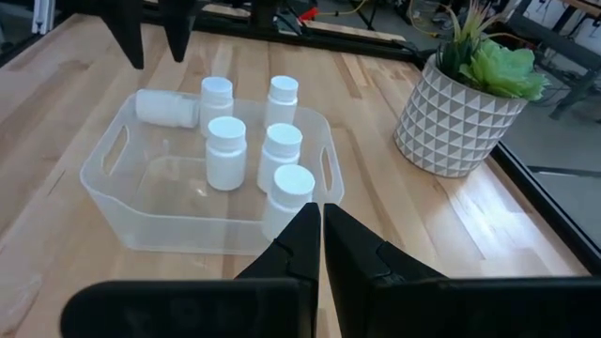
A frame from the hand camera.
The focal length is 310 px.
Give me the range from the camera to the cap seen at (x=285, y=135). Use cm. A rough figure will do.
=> 30 centimeters.
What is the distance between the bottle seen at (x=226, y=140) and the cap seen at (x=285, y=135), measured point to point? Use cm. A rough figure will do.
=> 6 centimeters.
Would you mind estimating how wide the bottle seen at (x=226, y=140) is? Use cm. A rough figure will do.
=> 4 centimeters.
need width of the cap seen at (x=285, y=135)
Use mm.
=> 35 millimeters.
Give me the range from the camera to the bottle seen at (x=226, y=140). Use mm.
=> 282 millimeters.
